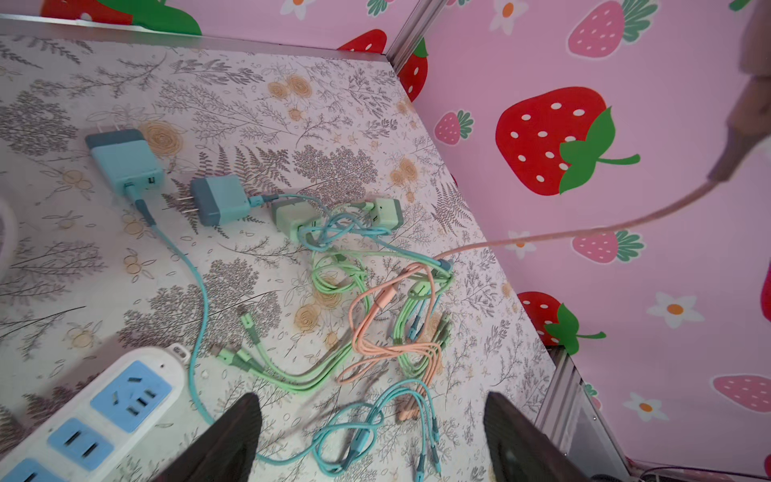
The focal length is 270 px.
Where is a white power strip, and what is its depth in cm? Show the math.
Pixel: (78, 457)
Endpoints: (75, 395), (126, 453)
Size in the image = sqrt((126 - 75)^2 + (453 - 395)^2) = 77 px
Actual size ≈ 5.1 cm
Distance from the camera = focal length * actual size / size in the image = 270 * 5.1 / 77 = 17.9 cm
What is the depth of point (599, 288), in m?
0.52
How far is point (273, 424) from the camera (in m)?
0.26
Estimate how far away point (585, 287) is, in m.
0.53
